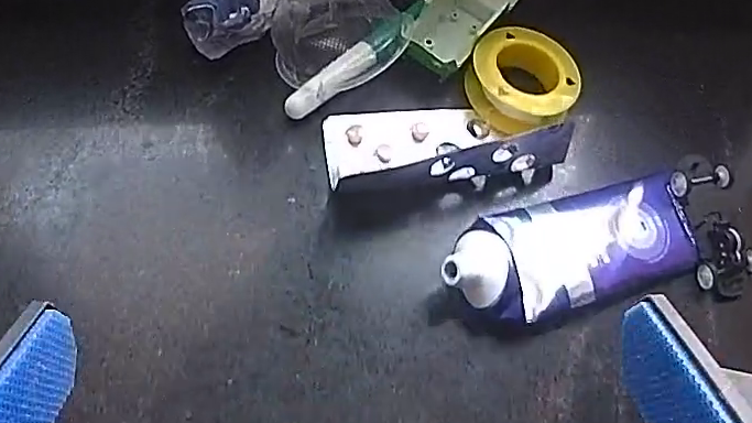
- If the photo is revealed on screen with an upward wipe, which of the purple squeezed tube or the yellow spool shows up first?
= the purple squeezed tube
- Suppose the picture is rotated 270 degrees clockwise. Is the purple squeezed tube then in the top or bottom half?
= top
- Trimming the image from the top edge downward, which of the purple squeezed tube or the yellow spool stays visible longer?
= the purple squeezed tube
